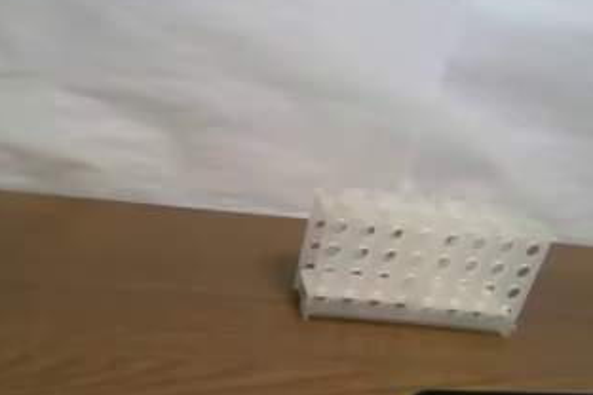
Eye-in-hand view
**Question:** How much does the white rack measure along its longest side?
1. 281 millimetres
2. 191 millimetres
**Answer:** 2

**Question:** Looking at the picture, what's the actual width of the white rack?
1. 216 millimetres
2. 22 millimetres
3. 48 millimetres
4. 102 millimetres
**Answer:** 4

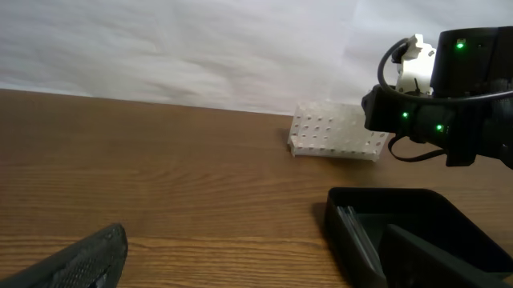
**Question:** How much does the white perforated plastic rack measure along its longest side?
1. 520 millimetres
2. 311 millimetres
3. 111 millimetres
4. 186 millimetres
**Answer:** 4

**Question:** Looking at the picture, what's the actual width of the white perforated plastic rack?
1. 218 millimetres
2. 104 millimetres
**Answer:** 2

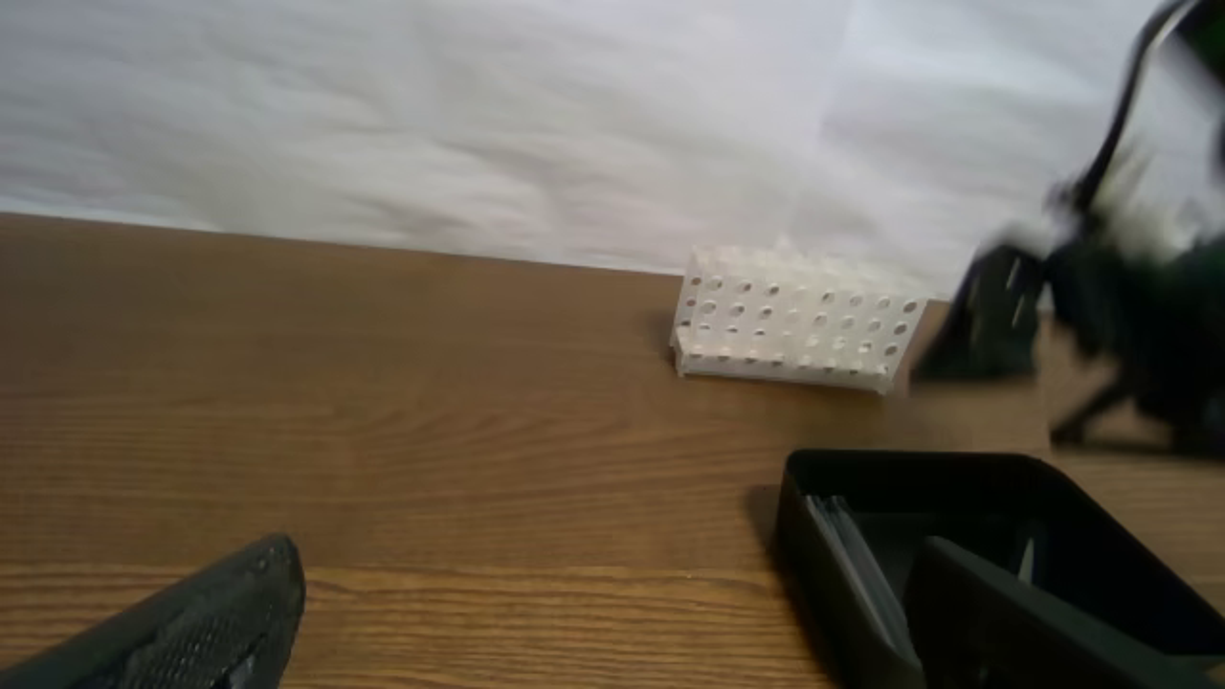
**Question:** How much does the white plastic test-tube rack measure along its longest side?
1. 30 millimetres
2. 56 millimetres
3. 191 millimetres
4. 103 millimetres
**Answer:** 3

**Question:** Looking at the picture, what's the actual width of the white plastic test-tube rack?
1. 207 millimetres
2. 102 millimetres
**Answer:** 2

